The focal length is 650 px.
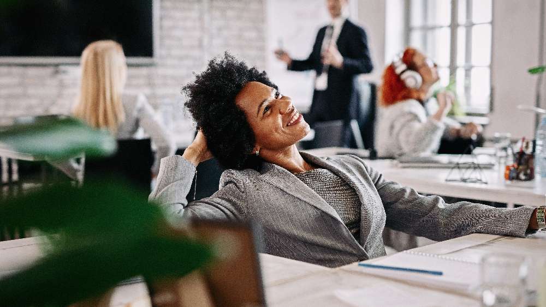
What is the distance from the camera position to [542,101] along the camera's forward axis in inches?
229

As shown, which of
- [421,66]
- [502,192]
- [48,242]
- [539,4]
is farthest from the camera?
[539,4]

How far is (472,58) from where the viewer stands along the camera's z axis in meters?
6.55

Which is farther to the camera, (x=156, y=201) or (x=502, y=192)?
(x=502, y=192)

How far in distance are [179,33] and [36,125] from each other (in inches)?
257

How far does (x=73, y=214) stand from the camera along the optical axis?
25 cm

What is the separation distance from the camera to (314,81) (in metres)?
5.36

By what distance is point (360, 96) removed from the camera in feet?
17.8

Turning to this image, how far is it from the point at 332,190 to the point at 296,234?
0.17 metres

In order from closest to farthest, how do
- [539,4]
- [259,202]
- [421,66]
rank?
[259,202] < [421,66] < [539,4]

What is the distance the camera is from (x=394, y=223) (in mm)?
1873

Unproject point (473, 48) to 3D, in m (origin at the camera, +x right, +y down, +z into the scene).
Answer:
(2.02, -1.05, 6.54)

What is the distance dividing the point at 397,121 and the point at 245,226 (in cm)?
280

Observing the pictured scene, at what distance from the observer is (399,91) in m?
3.47

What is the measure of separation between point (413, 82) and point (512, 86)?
2.89 meters

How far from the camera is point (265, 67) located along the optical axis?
7215mm

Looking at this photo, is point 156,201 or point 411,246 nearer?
point 156,201

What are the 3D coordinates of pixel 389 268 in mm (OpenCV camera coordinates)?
(225, 222, 1253)

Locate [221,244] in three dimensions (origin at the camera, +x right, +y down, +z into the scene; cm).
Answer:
(-2, 4, 29)

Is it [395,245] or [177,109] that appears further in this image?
[177,109]

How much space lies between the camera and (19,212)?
0.24 metres

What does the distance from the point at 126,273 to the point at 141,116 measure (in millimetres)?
3595

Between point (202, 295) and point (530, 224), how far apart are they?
1.20 meters
